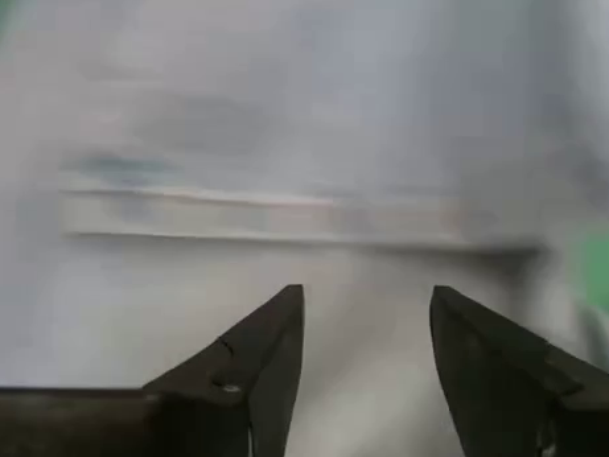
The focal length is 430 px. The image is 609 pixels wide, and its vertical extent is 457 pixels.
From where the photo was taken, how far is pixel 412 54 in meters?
0.199

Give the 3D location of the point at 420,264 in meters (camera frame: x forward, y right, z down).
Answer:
(0.174, 0.048, 0.015)

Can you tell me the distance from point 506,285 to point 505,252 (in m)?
0.014

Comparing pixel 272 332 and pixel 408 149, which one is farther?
pixel 408 149

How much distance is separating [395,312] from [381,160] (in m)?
0.065

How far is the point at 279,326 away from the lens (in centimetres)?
7.9

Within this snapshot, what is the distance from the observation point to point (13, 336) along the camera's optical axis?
0.152 m

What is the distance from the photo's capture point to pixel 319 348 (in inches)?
6.32

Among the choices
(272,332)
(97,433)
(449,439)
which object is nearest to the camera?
(97,433)

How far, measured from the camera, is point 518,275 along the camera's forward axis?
17.6 cm

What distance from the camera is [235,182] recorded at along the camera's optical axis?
0.177 m

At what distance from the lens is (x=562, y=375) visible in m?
0.060

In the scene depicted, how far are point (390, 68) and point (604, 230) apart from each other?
0.397 ft

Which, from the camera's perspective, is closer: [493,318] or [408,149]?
[493,318]

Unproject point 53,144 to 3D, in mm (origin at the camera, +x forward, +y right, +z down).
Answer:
(172, -100, -33)

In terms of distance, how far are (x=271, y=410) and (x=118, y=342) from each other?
102 millimetres

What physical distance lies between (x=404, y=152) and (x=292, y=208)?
5.7 centimetres

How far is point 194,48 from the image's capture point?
0.620ft

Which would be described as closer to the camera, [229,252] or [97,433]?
[97,433]

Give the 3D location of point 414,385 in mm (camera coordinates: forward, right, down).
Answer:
(159, 41, 59)

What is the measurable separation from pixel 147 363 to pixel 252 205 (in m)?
0.071

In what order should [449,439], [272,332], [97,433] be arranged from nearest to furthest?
[97,433]
[272,332]
[449,439]

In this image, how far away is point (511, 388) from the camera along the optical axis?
6.5cm
